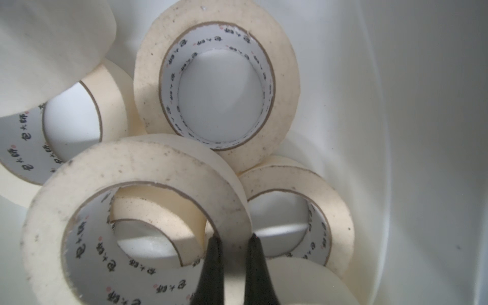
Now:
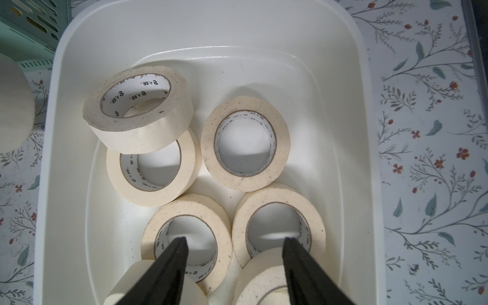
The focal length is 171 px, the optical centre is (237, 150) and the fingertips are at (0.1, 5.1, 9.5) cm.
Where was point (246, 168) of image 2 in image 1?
[225, 135]
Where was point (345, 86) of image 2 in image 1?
out of view
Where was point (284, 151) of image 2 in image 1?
[288, 101]
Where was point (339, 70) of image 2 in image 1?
out of view
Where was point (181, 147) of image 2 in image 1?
[98, 101]
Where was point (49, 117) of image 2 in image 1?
out of view
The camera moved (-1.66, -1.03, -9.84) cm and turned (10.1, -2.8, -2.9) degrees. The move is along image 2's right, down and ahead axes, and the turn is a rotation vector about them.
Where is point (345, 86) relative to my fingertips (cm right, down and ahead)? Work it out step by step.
Same point in image 1: out of view, so can't triangulate
Estimated depth ≈ 19.7 cm
Right of the camera ≈ 12.4 cm
Down from the camera ≈ -6.9 cm
Offset = (right, down, depth) - fingertips = (12.4, -6.9, 19.7) - (0.1, 5.1, 9.5) = (12.3, -12.0, 10.2) cm
If I closed now, would that point be between the fingertips? no
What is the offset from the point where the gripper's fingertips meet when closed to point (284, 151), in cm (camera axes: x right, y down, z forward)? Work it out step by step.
Same point in image 1: (288, 101)
Lens distortion: small, but non-square pixels can throw off triangulation
Estimated depth ≈ 22.4 cm
Right of the camera = (x - centre x) · depth / focal length = (284 - 237) · 22.4 / 171 = 6.2 cm
Down from the camera = (y - centre y) · depth / focal length = (151 - 150) · 22.4 / 171 = 0.1 cm
Offset = (right, down, depth) - fingertips = (6.2, 0.1, 22.4) - (0.1, 5.1, 9.5) = (6.1, -5.0, 12.9) cm
If I closed now, would that point be between the fingertips? no
